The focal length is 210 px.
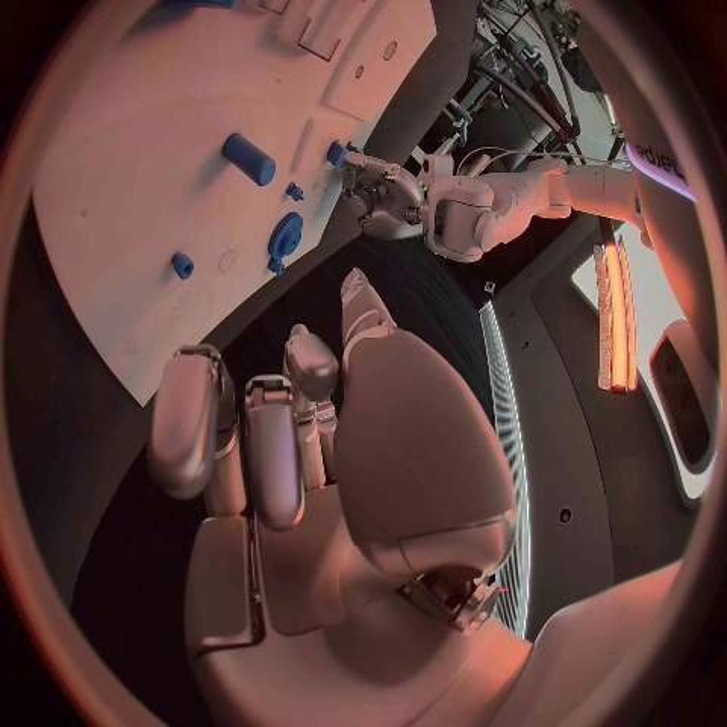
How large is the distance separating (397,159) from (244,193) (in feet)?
1.670

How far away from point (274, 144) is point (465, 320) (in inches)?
97.86

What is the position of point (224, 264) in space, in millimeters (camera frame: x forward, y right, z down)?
(181, -142, -85)

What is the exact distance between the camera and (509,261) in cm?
228.6

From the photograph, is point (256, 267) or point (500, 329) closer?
point (256, 267)

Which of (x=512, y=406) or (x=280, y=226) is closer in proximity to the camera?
(x=280, y=226)

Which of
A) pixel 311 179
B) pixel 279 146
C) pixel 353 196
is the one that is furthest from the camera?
pixel 353 196

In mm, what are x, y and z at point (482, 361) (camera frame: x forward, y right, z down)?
(2072, 1410, -22)

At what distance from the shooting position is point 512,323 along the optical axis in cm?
197.2

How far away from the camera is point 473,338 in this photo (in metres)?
2.155

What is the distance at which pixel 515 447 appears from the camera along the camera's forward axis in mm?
1268

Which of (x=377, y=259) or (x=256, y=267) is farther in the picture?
(x=377, y=259)

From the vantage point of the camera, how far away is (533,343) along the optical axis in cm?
157.7

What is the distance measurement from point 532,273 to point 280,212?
3128 mm

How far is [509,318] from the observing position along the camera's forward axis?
205.9 cm

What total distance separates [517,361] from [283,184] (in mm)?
2241

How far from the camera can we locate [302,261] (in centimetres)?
41.5

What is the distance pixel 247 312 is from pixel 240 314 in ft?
0.092

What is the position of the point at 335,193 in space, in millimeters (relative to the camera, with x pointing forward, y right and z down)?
(311, -40, -240)

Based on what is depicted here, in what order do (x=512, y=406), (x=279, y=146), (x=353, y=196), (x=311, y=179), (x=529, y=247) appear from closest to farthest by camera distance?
(x=279, y=146) < (x=311, y=179) < (x=353, y=196) < (x=512, y=406) < (x=529, y=247)

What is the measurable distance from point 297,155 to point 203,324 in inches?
7.43

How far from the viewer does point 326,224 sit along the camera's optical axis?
15.63 inches

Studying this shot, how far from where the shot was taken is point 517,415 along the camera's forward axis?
1.400 meters
